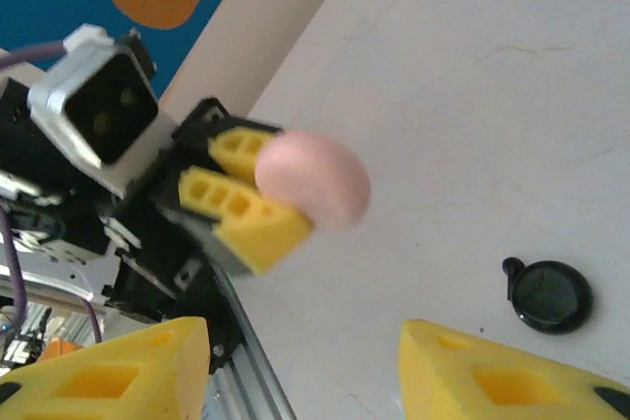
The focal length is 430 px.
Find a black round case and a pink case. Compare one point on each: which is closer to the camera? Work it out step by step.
Black round case: at (549, 295), depth ~ 28.5 cm
Pink case: at (316, 177), depth ~ 15.7 cm
Comparison: 15.7 < 28.5
Closer: pink case
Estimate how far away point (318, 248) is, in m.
0.496
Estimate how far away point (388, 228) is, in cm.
43.4
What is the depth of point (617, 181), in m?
0.301
